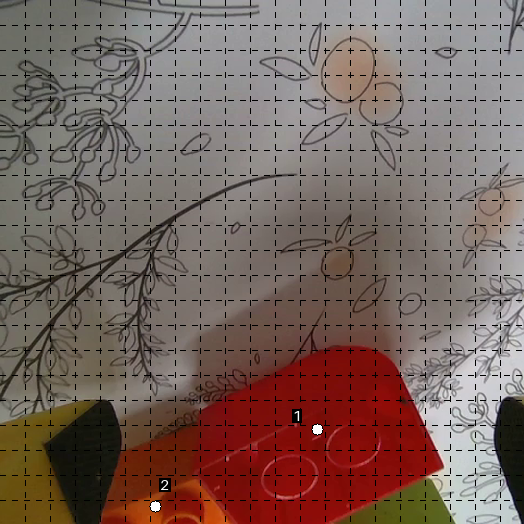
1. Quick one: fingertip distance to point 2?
~3.9 cm
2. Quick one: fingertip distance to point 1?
~0.5 cm
